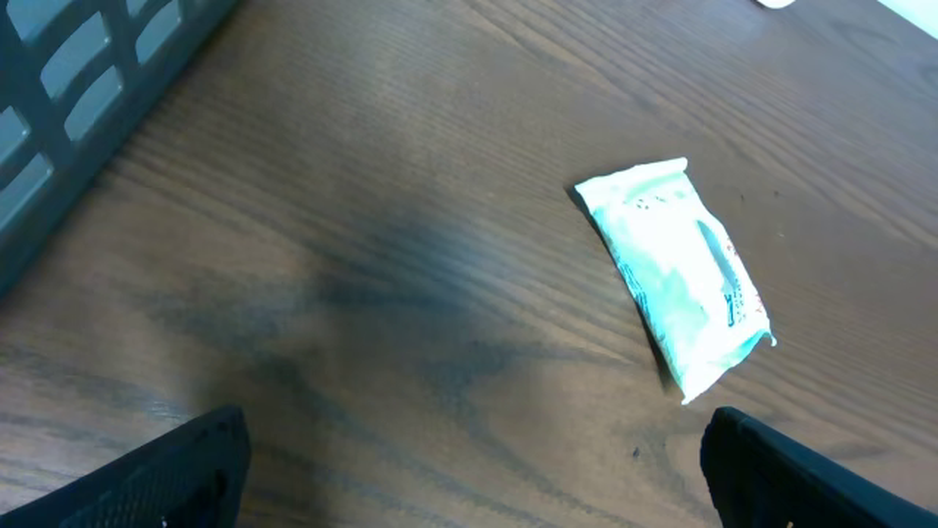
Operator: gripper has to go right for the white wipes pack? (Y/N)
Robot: Y
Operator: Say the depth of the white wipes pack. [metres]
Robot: 0.246
